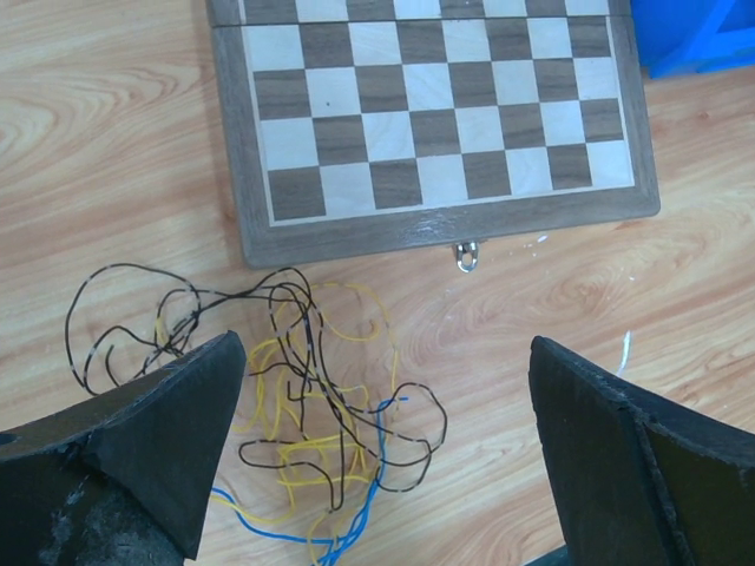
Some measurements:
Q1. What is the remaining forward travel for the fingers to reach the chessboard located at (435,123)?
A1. 20.6 cm.

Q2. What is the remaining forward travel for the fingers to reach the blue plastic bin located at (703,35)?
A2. 24.8 cm.

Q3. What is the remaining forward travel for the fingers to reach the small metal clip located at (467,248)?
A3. 16.1 cm.

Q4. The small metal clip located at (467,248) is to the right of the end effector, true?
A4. Yep.

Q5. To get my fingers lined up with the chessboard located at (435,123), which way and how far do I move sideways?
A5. Right: 3.1 cm.

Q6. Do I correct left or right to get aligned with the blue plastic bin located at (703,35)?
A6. Right.

